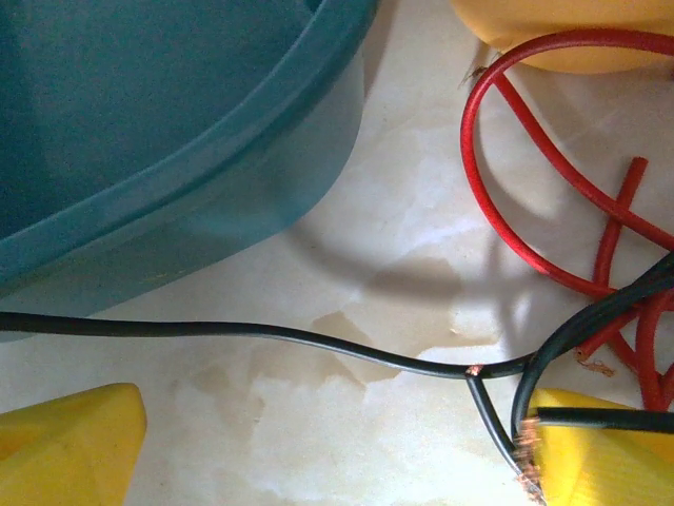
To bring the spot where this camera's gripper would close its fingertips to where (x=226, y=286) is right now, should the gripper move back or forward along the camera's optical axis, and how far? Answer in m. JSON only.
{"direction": "forward", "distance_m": 0.022}

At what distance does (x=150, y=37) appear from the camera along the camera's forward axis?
0.131 m

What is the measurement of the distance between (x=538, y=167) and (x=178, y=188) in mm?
94

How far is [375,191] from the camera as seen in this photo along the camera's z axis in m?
0.113

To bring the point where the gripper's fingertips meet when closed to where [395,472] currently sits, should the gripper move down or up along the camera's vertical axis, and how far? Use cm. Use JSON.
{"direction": "down", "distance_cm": 1.8}

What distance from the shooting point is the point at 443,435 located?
0.327ft

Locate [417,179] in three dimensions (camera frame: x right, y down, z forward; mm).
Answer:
(24, -21, 112)

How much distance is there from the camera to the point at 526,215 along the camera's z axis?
0.106 metres

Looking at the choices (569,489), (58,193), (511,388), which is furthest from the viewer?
(58,193)

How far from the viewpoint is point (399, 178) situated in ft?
0.370

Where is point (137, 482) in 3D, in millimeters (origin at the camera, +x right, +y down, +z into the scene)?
(-52, 60, 110)

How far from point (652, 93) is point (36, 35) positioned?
0.620 ft

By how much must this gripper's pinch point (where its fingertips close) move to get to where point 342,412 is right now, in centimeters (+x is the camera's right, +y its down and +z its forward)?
(0.2, 0.5, 1.1)

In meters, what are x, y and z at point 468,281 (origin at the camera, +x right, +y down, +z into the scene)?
(0.035, 0.006, 0.105)

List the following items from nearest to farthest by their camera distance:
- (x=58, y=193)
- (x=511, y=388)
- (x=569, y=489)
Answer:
(x=569, y=489), (x=511, y=388), (x=58, y=193)

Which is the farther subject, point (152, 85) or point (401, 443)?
point (152, 85)

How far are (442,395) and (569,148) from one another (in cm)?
7.2

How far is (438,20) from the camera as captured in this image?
0.119 meters

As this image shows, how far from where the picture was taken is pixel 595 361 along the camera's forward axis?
9.7 centimetres

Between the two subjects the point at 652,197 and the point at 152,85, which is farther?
the point at 152,85

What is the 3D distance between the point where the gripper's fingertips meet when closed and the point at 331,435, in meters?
0.015

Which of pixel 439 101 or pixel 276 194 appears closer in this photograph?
pixel 276 194

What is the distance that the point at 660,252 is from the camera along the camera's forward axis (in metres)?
0.099

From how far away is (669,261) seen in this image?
93 mm

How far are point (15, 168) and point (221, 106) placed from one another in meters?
0.071

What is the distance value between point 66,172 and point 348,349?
102 mm

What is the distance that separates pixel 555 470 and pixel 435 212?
2.50 inches
